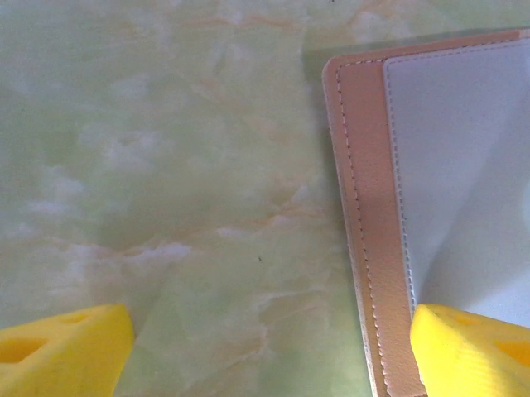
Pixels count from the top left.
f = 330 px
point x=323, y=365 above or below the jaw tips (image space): below
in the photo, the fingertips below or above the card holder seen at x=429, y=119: below
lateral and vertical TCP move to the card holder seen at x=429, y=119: 1.8 inches to the right; 1.8 inches up
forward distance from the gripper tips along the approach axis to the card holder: 1.0 inches
